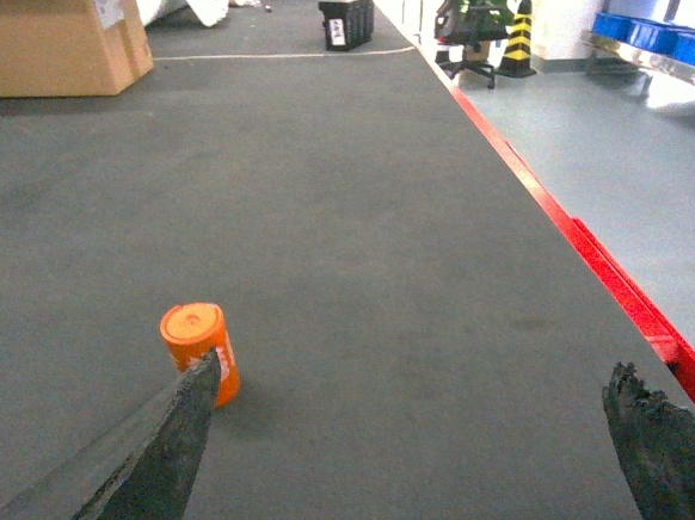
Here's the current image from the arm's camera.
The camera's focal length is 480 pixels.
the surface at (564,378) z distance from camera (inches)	16.0
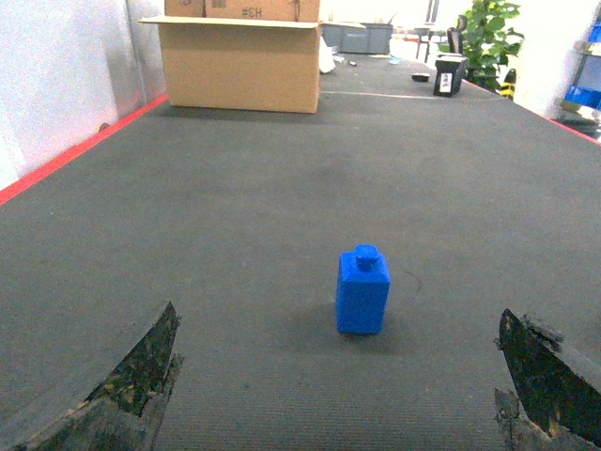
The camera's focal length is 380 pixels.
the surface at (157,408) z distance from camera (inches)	3.3
